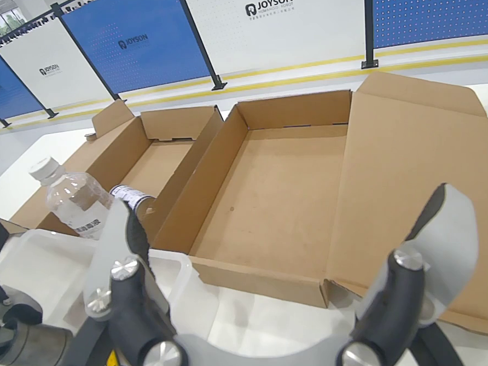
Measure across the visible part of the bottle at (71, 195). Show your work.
Actual size ≈ 6.0 cm
Edges: (54, 213), (90, 176)
Size in the image = √((90 - 54)² + (213 - 176)²) = 52 px
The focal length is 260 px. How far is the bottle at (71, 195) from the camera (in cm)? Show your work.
Depth = focal length × actual size / size in the image = 260 × 6.0 / 52 = 30.0 cm
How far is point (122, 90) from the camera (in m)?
3.197
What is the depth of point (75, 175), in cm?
31.5
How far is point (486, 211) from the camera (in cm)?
28.1
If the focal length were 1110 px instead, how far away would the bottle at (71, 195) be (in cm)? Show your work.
Depth = focal length × actual size / size in the image = 1110 × 6.0 / 52 = 128.1 cm
